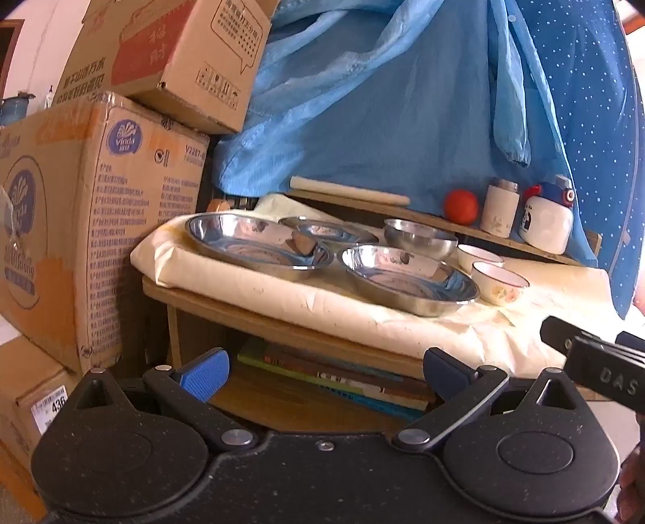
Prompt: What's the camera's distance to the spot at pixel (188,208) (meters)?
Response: Approx. 0.373 m.

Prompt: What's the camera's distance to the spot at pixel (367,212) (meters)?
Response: Approx. 0.572 m.

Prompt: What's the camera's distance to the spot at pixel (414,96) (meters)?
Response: Approx. 0.524 m.

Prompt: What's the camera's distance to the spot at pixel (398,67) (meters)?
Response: Approx. 0.506 m.

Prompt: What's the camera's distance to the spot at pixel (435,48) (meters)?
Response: Approx. 0.472 m.

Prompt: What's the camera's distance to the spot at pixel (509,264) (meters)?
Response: Approx. 0.523 m.

